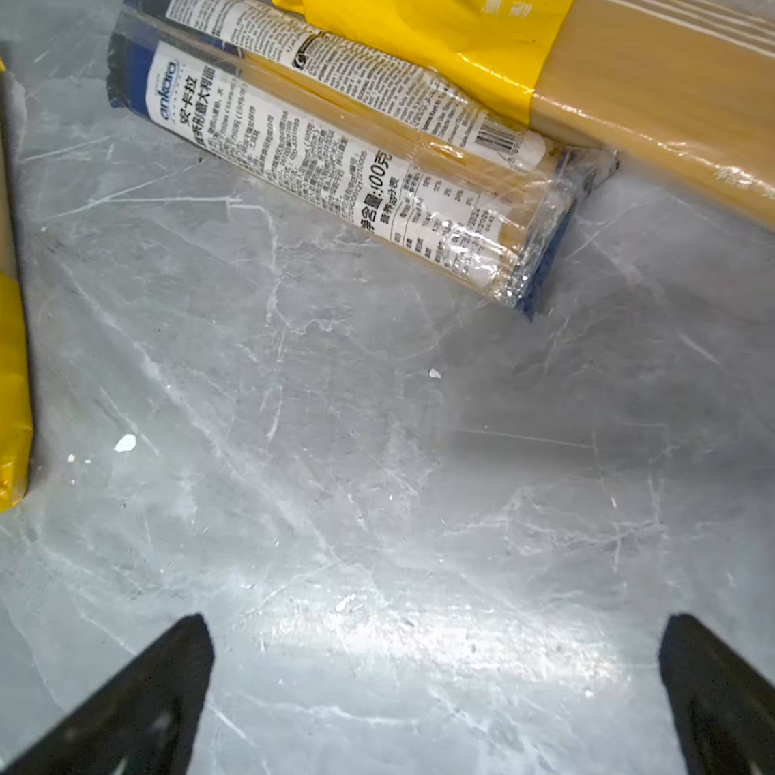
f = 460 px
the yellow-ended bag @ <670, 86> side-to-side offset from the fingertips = Right by 0.102 m.
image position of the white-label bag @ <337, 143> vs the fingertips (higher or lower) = Higher.
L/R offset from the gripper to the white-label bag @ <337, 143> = Left by 0.041 m.
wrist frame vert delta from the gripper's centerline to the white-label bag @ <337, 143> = Up by 0.082 m.
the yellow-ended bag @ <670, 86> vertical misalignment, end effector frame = Up by 0.102 m.
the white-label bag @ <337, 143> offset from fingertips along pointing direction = 0.175 m.
